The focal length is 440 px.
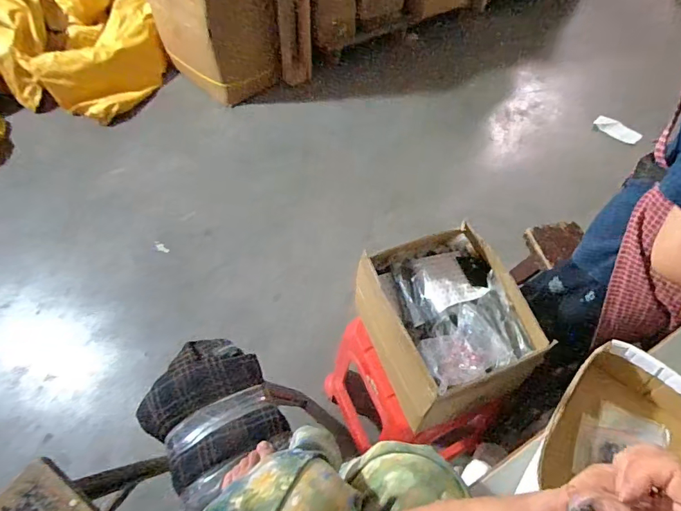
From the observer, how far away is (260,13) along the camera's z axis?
2.338m

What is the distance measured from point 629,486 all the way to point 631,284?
0.554m

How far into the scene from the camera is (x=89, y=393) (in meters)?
1.515

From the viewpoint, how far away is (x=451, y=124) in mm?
2579

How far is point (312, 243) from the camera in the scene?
1.685 m

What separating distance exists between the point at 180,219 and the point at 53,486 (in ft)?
4.127

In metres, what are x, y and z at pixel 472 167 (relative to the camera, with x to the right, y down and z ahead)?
(0.772, -0.510, 2.491)

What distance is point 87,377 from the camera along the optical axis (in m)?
1.724

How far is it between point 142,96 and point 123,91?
0.128m

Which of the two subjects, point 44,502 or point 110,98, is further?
point 110,98

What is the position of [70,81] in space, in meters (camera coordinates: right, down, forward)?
(-1.418, -0.921, 2.446)

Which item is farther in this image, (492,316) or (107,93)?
(107,93)

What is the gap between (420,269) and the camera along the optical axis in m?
0.857

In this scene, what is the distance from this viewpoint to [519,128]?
2.425m

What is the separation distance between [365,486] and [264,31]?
2476mm

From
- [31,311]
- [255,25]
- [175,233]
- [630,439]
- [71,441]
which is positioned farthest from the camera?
[255,25]

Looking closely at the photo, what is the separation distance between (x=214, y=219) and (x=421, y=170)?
1.189 m

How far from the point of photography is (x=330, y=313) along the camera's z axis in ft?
5.624

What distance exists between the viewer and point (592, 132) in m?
2.432

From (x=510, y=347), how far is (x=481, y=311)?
8.4 cm

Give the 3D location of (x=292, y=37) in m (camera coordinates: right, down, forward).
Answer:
(-0.266, -1.245, 2.529)

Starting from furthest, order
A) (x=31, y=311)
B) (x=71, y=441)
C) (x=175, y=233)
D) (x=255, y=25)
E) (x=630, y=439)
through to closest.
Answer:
(x=255, y=25)
(x=175, y=233)
(x=31, y=311)
(x=71, y=441)
(x=630, y=439)

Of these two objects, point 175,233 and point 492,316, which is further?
point 175,233
